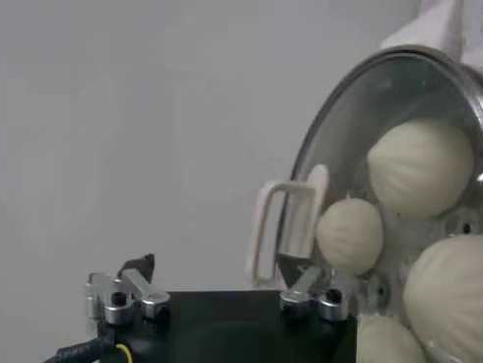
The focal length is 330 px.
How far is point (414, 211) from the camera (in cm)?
24.2
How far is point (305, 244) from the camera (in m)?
0.357
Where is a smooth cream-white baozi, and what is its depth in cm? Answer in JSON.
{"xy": [421, 168], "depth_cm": 22.9}
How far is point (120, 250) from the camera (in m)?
0.561
